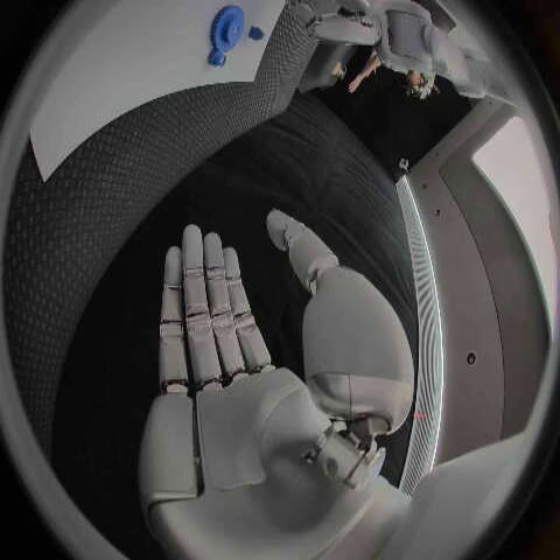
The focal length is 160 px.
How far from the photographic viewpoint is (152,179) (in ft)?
0.596

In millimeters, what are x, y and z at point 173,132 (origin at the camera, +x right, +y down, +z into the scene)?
(-153, -179, 168)

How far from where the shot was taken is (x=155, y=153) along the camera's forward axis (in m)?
0.161

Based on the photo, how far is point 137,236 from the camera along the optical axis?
0.205 metres

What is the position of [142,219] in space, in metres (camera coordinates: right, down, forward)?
(-0.229, -0.084, 0.209)

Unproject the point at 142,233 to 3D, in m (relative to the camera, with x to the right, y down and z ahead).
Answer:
(-0.228, -0.065, 0.212)

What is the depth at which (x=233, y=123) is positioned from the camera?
0.306 meters

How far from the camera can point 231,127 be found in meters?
0.312

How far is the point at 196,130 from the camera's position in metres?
0.213

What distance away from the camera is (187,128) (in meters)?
0.190

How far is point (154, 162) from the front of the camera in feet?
0.554

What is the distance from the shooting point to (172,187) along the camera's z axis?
0.797 ft
